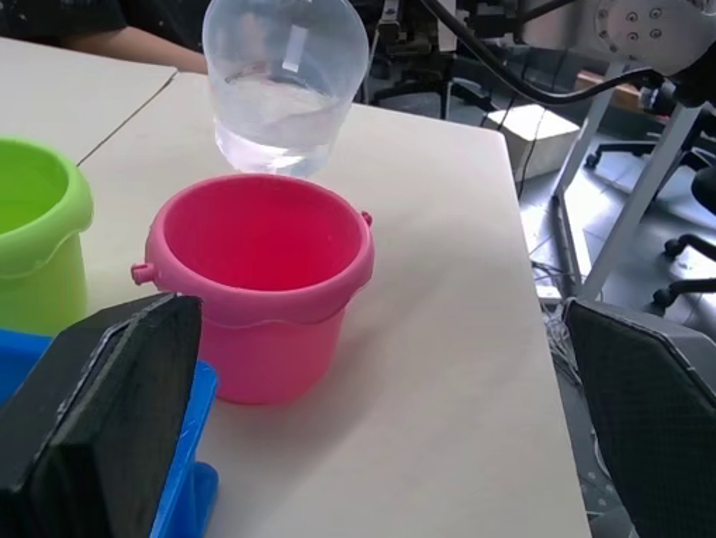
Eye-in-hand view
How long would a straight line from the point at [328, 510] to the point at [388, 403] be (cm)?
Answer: 7.6 cm
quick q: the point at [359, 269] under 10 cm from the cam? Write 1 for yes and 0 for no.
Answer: 0
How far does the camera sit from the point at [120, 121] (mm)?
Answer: 562 mm
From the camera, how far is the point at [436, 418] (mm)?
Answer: 317 mm
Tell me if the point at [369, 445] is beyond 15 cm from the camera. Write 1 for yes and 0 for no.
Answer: 1
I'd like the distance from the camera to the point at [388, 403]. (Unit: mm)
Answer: 321 mm
